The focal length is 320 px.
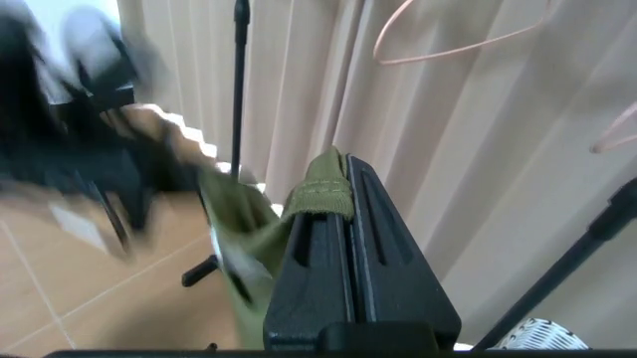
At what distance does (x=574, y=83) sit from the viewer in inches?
22.79

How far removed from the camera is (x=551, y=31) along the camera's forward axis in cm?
57.0

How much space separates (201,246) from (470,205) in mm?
849

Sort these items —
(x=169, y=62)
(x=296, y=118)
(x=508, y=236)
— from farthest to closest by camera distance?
1. (x=169, y=62)
2. (x=296, y=118)
3. (x=508, y=236)

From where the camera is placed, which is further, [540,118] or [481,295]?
[481,295]

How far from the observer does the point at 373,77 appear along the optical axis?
0.785 m

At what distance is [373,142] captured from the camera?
89.7 centimetres

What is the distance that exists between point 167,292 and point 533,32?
111.6 centimetres

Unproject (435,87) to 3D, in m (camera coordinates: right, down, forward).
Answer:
(0.262, -0.211, 0.722)

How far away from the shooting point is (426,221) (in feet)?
2.988

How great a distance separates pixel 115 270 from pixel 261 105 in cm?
69.8

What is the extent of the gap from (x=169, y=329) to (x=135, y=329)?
0.090 m

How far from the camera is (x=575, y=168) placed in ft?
2.098

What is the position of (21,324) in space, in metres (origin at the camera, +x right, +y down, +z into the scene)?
(-0.798, 0.384, 0.864)

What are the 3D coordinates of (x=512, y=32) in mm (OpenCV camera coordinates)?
(365, -282, 607)

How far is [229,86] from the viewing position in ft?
3.707

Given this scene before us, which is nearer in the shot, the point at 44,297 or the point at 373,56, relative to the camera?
the point at 373,56

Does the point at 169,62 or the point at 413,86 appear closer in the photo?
the point at 413,86

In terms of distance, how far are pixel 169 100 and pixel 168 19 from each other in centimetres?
35.1

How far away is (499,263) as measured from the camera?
32.89 inches

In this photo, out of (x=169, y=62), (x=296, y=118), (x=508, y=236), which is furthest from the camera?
(x=169, y=62)

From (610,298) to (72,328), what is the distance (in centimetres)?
133.8

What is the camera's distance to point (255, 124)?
1141 millimetres
